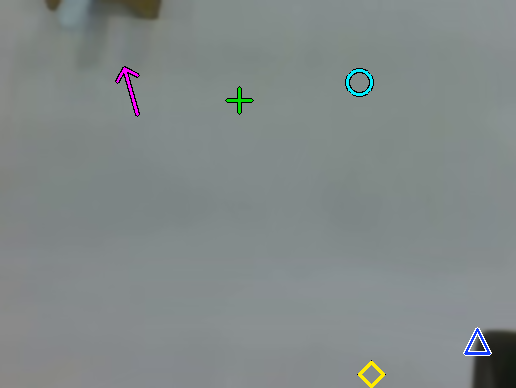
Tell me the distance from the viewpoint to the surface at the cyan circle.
548 mm.

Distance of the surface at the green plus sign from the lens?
541 mm.

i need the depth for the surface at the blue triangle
471 mm.

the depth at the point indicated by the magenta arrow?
548 mm.

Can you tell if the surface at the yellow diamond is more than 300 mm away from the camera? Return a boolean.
True

